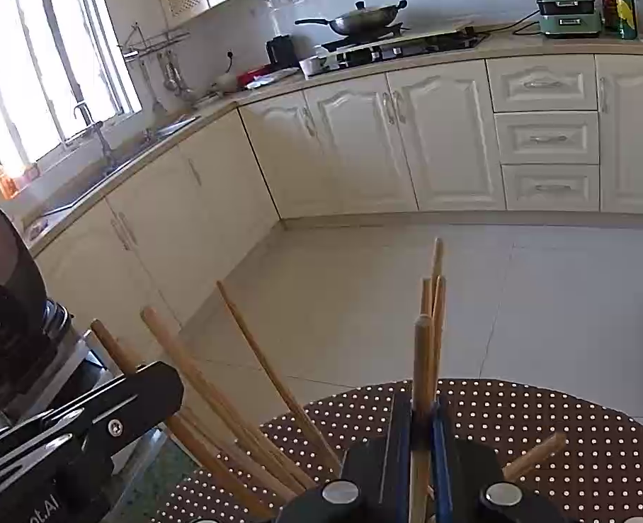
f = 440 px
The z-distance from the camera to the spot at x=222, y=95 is 2311mm.
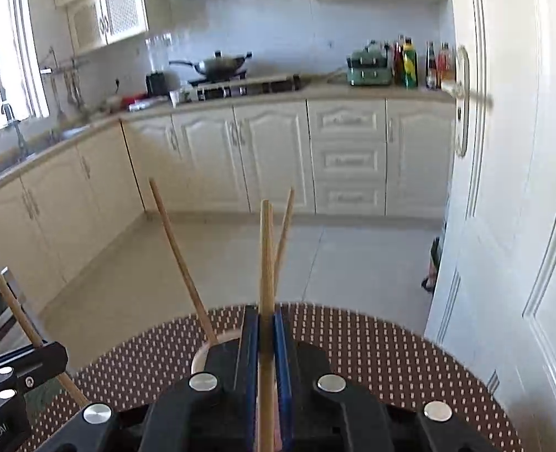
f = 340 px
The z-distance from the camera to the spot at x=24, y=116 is 1731mm.
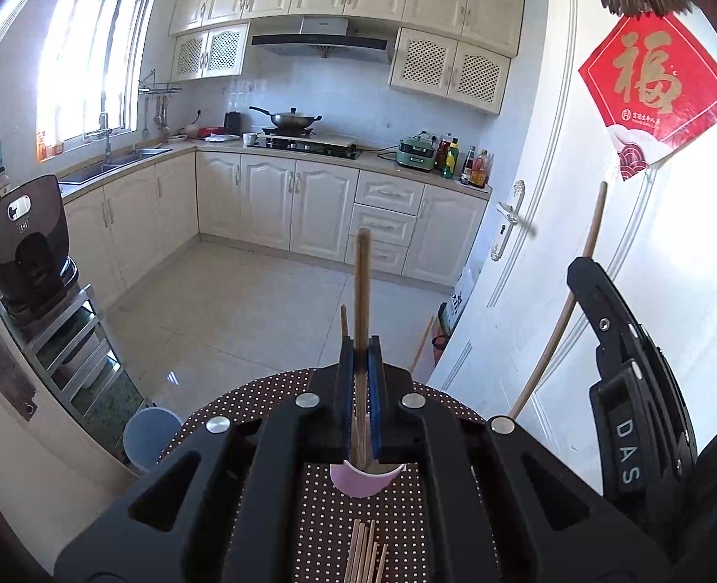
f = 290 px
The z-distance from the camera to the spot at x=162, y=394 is 957mm.
